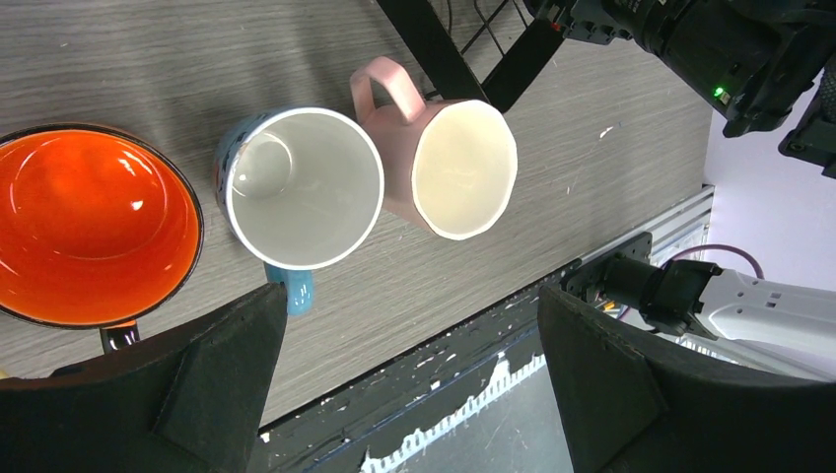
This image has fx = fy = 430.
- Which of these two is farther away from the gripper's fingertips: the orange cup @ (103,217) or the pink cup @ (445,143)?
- The orange cup.
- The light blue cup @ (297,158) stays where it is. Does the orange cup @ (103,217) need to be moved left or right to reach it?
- Right.
